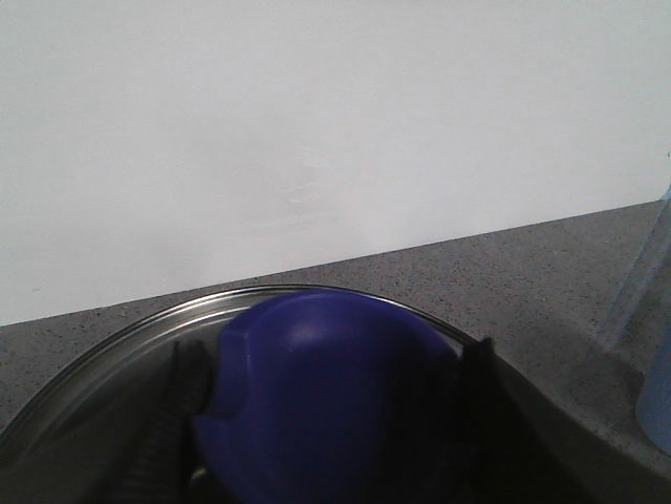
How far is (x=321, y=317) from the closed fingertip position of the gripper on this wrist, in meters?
0.016

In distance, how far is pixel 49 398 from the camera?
153 mm

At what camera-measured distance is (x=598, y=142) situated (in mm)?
525

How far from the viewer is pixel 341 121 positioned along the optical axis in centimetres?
38.2

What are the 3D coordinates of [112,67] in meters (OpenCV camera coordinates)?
(-0.128, -0.093, 0.298)

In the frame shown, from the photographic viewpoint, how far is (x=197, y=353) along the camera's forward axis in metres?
0.102

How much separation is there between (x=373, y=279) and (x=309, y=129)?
0.144 meters

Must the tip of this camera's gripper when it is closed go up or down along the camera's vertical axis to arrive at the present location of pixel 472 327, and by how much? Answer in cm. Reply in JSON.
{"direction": "down", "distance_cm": 4.4}

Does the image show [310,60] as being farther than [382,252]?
No

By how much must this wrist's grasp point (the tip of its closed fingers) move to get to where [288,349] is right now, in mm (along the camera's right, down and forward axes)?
(-11, -6, 4)

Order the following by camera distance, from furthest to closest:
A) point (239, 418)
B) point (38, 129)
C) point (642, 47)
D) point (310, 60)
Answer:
point (642, 47) → point (310, 60) → point (38, 129) → point (239, 418)

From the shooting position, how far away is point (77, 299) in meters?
0.369

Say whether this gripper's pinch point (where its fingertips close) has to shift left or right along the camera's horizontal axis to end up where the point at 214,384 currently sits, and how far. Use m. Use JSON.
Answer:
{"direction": "left", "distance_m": 0.025}

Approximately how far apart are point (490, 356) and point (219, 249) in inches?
12.31

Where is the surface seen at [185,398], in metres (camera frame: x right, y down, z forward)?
(-0.027, 0.030, 0.094)

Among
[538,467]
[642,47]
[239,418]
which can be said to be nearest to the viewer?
[538,467]

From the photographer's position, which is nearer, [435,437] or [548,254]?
[435,437]

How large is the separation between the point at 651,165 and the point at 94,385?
62.0cm

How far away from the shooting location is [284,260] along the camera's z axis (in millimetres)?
426

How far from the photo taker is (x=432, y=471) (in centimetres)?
10.1

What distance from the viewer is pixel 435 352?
11.8 cm

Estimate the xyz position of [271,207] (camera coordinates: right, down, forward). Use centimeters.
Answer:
(-5.0, -1.8, 39.4)

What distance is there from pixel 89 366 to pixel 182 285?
237 mm

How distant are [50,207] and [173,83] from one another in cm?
10.9

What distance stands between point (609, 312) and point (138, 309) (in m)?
0.388

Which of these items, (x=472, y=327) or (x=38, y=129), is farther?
(x=472, y=327)

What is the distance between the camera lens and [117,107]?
0.310 m
